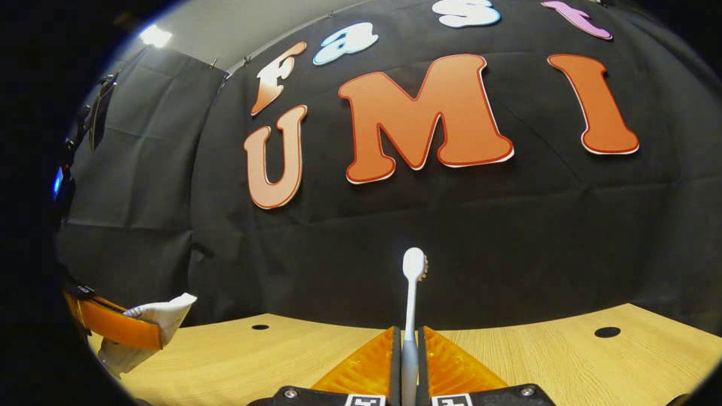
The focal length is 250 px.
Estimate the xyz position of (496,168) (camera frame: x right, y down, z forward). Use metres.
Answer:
(0.255, -0.082, 0.413)

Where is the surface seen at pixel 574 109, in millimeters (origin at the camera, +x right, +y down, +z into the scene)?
(418, -246, 318)

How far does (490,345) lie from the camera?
0.316 m

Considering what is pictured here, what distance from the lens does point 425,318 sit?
0.480 meters

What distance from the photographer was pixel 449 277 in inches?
18.04

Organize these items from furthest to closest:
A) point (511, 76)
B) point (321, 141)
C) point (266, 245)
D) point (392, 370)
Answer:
point (266, 245) > point (321, 141) > point (511, 76) > point (392, 370)

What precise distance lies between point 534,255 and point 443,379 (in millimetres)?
431

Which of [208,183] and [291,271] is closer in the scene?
[291,271]

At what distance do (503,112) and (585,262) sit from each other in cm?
38.8

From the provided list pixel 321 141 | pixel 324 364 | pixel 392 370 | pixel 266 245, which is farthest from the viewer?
pixel 266 245

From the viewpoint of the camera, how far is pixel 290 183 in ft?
2.181

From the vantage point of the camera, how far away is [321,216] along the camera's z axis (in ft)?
2.016

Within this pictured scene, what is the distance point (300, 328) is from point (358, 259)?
27.7 centimetres

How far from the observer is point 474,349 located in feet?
1.023

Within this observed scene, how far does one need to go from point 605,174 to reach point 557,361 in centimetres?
40.8

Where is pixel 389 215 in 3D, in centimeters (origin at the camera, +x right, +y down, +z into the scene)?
(6.2, 3.0, 52.3)

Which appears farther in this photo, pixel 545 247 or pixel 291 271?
pixel 291 271

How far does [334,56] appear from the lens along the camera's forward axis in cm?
61.9

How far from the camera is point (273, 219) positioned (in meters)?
0.705

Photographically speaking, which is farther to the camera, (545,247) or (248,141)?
(248,141)

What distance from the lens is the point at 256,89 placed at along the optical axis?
81.2 centimetres

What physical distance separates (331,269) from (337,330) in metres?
0.179

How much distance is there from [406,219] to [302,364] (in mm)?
384
